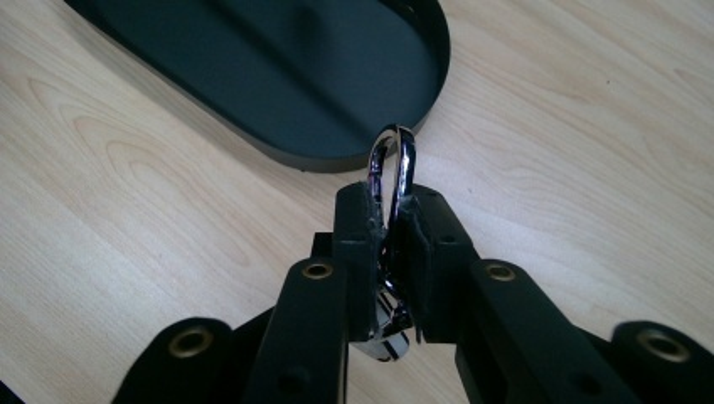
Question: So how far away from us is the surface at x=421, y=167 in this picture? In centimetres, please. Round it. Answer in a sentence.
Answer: The surface at x=421, y=167 lies at roughly 24 centimetres from the camera.

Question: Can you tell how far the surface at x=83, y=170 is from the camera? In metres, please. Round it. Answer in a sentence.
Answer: In this image, the depth of the surface at x=83, y=170 is roughly 0.23 metres.

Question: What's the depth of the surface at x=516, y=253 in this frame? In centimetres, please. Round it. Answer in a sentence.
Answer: Looking through the camera, the surface at x=516, y=253 is about 23 centimetres away.

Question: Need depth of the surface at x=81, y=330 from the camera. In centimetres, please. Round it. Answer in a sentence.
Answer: The estimated depth of the surface at x=81, y=330 from the camera is 21 centimetres.

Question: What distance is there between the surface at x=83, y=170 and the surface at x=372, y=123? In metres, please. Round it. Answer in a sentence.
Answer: The segment joining the surface at x=83, y=170 and the surface at x=372, y=123 has a length of 0.19 metres.

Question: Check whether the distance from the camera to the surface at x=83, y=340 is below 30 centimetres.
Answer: Yes

